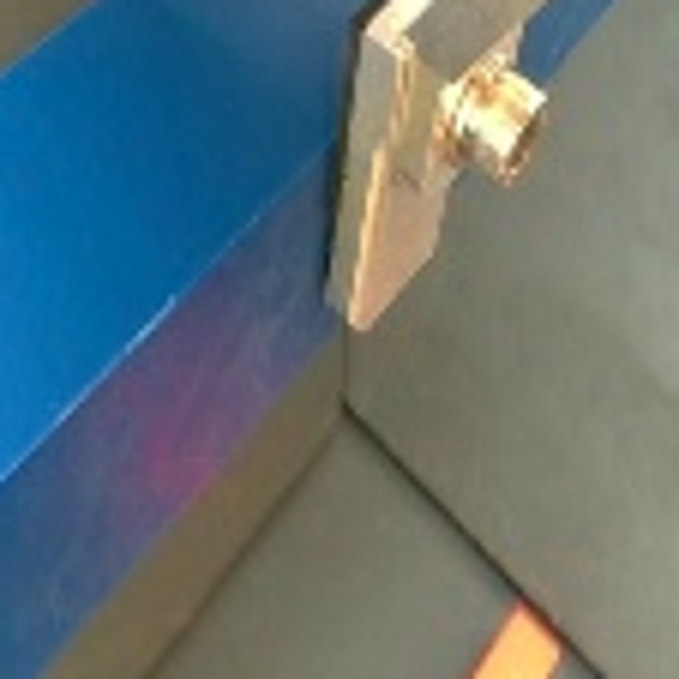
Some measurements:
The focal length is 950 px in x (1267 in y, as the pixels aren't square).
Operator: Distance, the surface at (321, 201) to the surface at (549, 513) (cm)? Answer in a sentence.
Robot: The distance from the surface at (321, 201) to the surface at (549, 513) is 28.3 centimeters.
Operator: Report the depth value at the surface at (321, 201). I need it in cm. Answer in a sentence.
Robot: Looking through the camera, the surface at (321, 201) is about 14.3 centimeters away.
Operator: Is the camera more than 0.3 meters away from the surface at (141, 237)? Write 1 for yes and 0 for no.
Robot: 0
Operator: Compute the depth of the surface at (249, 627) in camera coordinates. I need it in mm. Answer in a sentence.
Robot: The surface at (249, 627) sits 392 millimeters from the camera.
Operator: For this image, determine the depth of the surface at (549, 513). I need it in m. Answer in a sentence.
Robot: From the lens, the surface at (549, 513) is about 0.402 meters away.
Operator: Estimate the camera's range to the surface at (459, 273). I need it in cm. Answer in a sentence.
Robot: The distance from the camera to the surface at (459, 273) is 40.5 centimeters.
